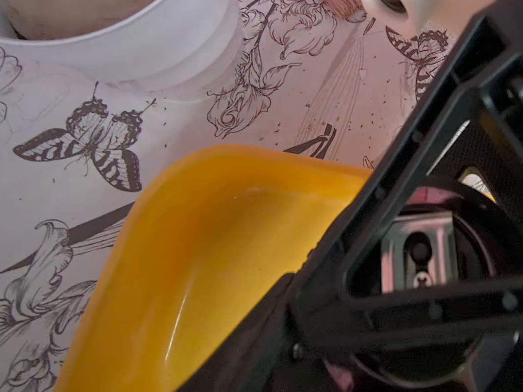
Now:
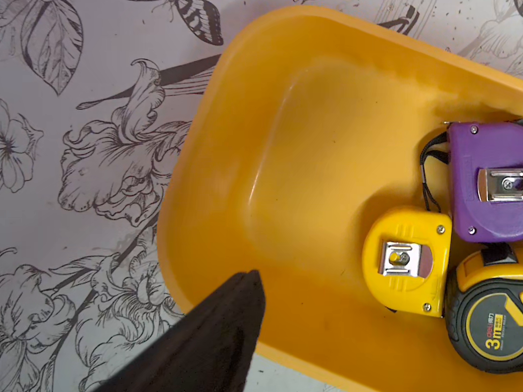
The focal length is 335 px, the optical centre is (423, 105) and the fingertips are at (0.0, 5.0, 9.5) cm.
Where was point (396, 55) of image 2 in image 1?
[313, 178]
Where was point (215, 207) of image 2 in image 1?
[122, 375]
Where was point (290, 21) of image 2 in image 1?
[204, 162]
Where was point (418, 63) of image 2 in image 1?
[335, 181]
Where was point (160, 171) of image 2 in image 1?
[60, 345]
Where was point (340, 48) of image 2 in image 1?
[258, 177]
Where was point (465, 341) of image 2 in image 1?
out of view
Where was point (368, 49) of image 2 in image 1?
[286, 175]
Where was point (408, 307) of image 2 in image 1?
out of view
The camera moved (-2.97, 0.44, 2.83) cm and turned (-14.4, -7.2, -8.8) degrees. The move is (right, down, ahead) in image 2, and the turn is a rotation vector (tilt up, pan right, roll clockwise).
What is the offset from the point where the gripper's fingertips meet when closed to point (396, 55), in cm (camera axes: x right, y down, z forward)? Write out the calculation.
Same point in image 1: (313, 178)
Lens distortion: small
Without the rotation = (313, 178) rotated by (14.4, 7.2, 8.8) degrees = (356, 78)
Shift in x = 356 − 396 = -40 px
Pixels from centre = 356 − 423 = -67 px
Depth = (focal length × move right − pixels from centre × move ahead) / shift = (335 × (-2.97) − (-67) × 2.83) / (-40) = (-994.95 − (-189.61)) / (-40) = -805.34 / (-40) = 20.1 cm
Right of the camera ≈ -1.6 cm
Down from the camera ≈ -2.8 cm
From the fingertips = (right, down, depth) − fingertips = (-1.6, -2.8, 20.1) − (0.0, 5.0, 9.5) = (-1.6, -7.8, 10.6) cm
Is that point where the fingertips would close? no
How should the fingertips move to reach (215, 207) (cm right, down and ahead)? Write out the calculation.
Same point in image 1: (122, 375)
Lens distortion: small
Without the rotation = (122, 375) rotated by (14.4, 7.2, 8.8) degrees = (198, 207)
Shift in x = 198 − 215 = -17 px
Pixels from centre = 198 − 423 = -225 px
Depth = (focal length × move right − pixels from centre × move ahead) / shift = (335 × (-2.97) − (-225) × 2.83) / (-17) = (-994.95 − (-636.75)) / (-17) = -358.2 / (-17) = 21.1 cm
Right of the camera ≈ -13.1 cm
Down from the camera ≈ 6.0 cm
From the fingertips = (right, down, depth) − fingertips = (-13.1, 6.0, 21.1) − (0.0, 5.0, 9.5) = (-13.1, 1.0, 11.6) cm
Is that point where the fingertips would close? no
